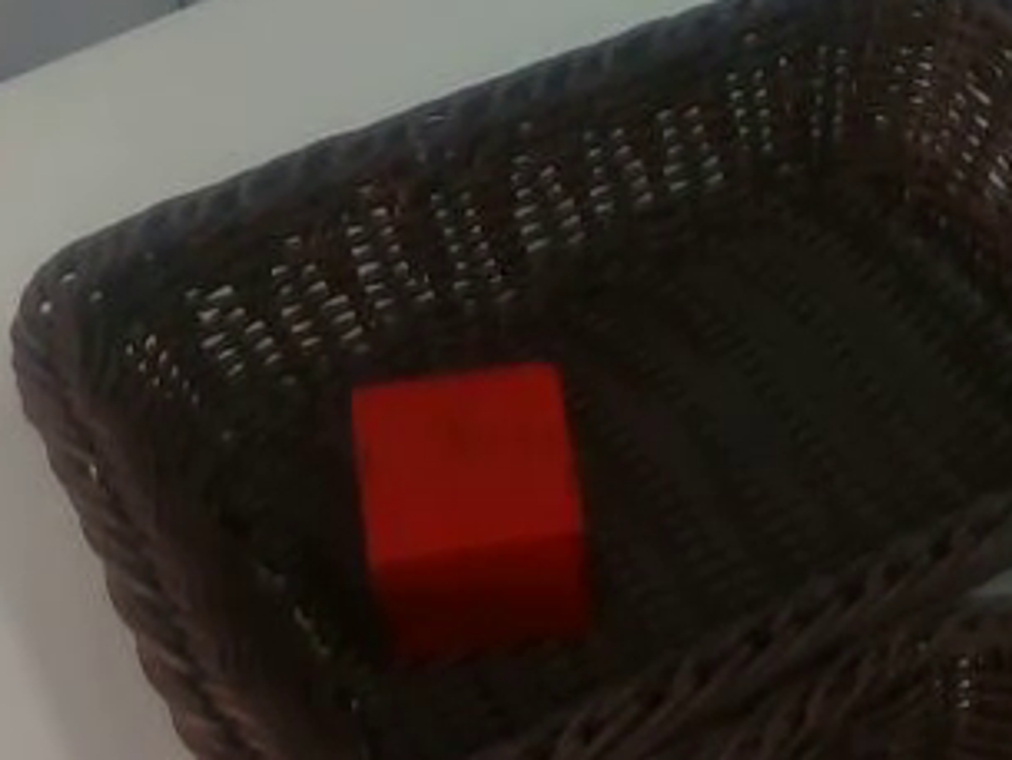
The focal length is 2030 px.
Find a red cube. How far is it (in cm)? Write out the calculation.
Position in the image: (462, 456)
Edge pixels: (452, 377), (491, 650)
Size in the image = √((491 - 452)² + (650 - 377)²) = 276 px
Actual size ≈ 6.8 cm
Distance from the camera = focal length · actual size / size in the image = 2030 · 6.8 / 276 = 50.0 cm
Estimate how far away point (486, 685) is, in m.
0.498
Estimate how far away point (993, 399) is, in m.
0.561
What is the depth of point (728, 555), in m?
0.525
